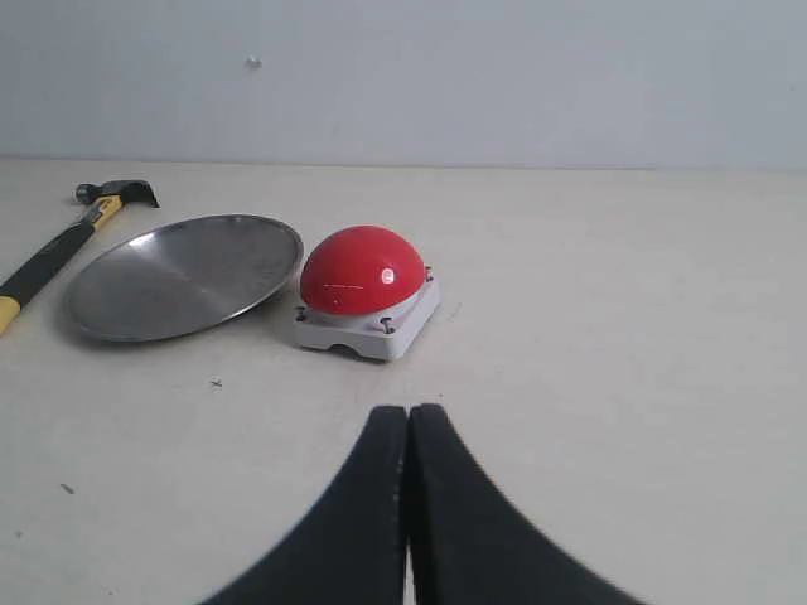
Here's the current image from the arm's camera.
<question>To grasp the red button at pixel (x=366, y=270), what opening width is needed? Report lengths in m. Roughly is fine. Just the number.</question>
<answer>0.09</answer>
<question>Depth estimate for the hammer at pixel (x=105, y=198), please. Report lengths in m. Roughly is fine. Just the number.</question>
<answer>0.74</answer>
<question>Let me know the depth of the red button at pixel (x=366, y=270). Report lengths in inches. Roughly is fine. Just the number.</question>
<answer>17</answer>
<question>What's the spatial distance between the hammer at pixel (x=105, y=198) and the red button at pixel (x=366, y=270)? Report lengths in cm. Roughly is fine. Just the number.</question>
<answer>46</answer>
